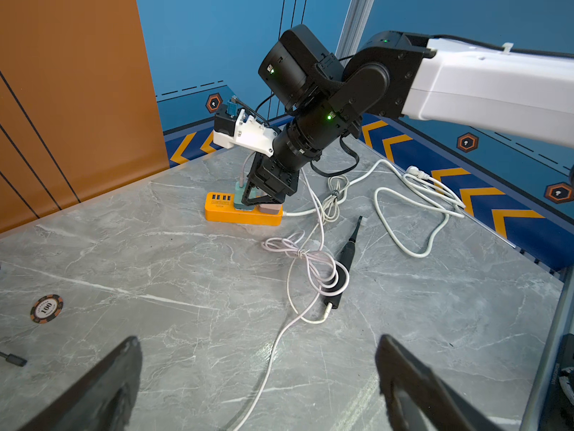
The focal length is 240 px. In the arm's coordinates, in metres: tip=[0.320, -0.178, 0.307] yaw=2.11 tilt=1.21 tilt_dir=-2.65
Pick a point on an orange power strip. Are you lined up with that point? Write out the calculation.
Orange power strip: pixel (221, 211)
Spot straight below the gripper: (233, 416)
Error right in the picture ≈ -0.047 m
Error up in the picture ≈ 0.295 m
Picture right, in the arm's axes = (cos(yaw), sin(yaw)) = (cos(2.11), sin(2.11)) = (-0.513, 0.858)
Picture up, in the arm's axes = (-sin(yaw), cos(yaw)) = (-0.858, -0.513)
Move = error right × picture right + error up × picture up = -0.047 × (-0.513, 0.858) + 0.295 × (-0.858, -0.513) = (-0.229, -0.192) m
Goal = tip + move = (0.320, -0.178) + (-0.229, -0.192) = (0.091, -0.370) m
Length of the move = √((-0.229)² + (-0.192)²) = 0.299 m
Lined up (within 0.02 m)? 0.299 ≥ 0.02, so no
